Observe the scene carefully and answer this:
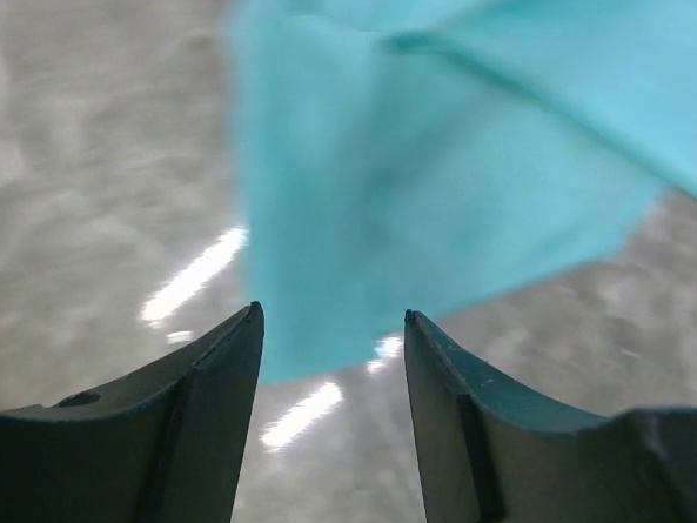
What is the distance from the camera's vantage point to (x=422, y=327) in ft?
0.41

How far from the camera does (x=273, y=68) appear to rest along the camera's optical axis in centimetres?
22.8

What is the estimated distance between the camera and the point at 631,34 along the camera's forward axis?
0.24 metres

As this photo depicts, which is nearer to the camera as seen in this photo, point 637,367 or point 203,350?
point 203,350

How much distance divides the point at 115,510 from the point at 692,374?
31.7 cm

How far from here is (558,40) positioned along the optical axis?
9.31 inches

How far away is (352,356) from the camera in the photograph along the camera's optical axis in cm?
25.3

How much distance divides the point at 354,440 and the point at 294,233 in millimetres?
122

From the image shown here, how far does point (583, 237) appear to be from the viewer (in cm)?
25.3

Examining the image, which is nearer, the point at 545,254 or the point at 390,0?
the point at 390,0

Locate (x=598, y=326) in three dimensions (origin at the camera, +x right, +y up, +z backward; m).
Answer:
(0.144, -0.037, -0.261)

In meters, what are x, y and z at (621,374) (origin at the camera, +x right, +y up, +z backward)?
(0.160, -0.066, -0.267)

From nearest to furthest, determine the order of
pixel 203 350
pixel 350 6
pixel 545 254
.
pixel 203 350 → pixel 350 6 → pixel 545 254

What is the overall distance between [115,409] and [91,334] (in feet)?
0.66

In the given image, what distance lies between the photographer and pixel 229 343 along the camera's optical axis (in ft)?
0.36

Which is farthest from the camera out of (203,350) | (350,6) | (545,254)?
(545,254)

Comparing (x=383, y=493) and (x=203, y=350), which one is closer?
(x=203, y=350)

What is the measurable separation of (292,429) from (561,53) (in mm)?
248

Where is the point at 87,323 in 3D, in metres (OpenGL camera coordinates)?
(-0.137, -0.033, -0.240)

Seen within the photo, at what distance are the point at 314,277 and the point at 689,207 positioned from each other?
214 millimetres

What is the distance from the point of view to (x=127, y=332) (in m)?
0.24

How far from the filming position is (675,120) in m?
0.25

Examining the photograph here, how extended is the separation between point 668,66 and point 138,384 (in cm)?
29.2
